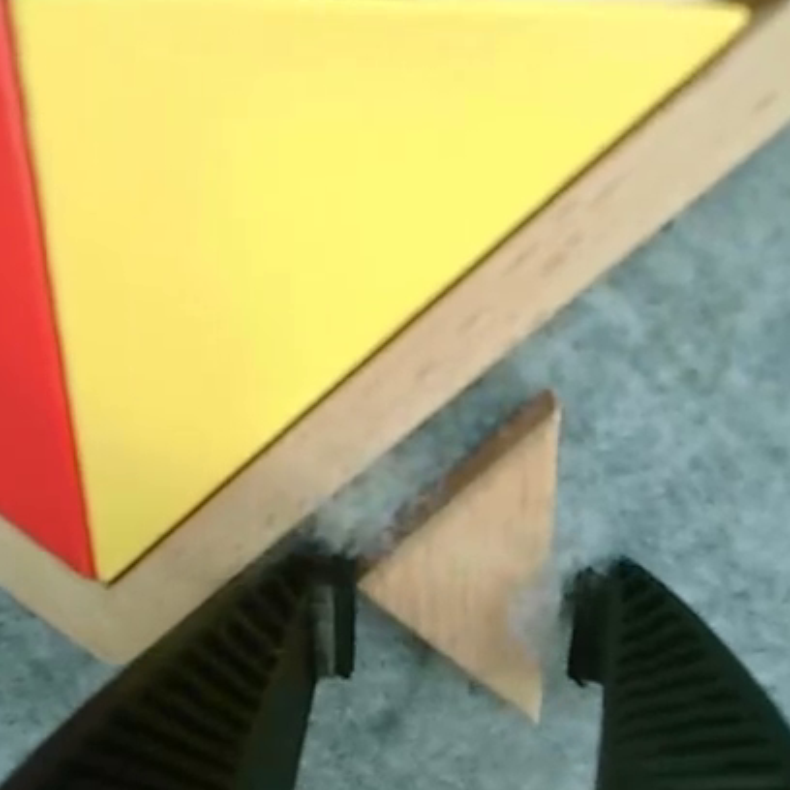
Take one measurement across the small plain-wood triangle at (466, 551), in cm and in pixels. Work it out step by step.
True span: about 2.1 cm
Edge pixels: (388, 547), (550, 557)
Span in the image = sqrt((550 - 388)^2 + (557 - 547)^2) = 162 px
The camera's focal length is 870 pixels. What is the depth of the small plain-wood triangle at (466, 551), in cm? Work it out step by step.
Depth = focal length * true span / span in the image = 870 * 2.1 / 162 = 11.3 cm
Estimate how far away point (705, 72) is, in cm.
8.5
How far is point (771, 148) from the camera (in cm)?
9.6
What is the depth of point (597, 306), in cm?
10.4
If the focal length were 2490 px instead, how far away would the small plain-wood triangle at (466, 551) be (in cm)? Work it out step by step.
Depth = focal length * true span / span in the image = 2490 * 2.1 / 162 = 32.3 cm
